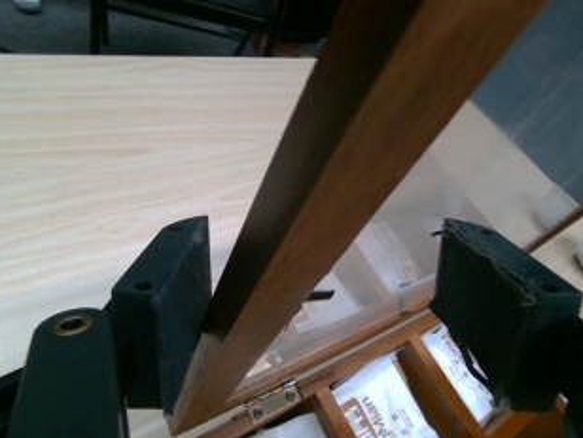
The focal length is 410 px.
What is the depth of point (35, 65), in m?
0.31
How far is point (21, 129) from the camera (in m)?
0.27
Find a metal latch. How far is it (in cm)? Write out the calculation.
Position in the image: (279, 399)
Edge pixels: (248, 415), (295, 391)
Size in pixels = √((295 − 248)² + (415 − 391)²) = 53 px
Physical size ≈ 2.3 cm
Depth = focal length × physical size / size in pixels = 410 × 2.3 / 53 = 17.8 cm
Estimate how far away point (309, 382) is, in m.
0.18
